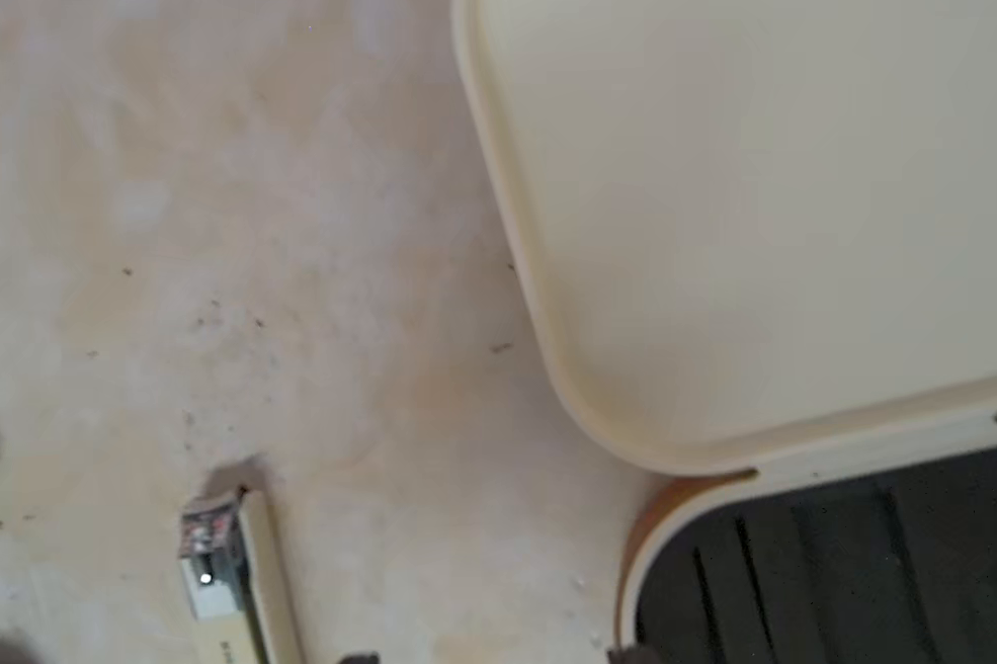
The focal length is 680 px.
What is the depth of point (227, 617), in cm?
16.0
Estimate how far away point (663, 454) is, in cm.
15.2
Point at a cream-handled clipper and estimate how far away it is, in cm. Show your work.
Pixel: (249, 657)
Edges: (199, 651), (293, 630)
Apparent size = sqrt((293 - 199)^2 + (651 - 630)^2) = 96 px
True size ≈ 2.3 cm
Distance from the camera = focal length * true size / apparent size = 680 * 2.3 / 96 = 16.3 cm
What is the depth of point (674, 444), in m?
0.151
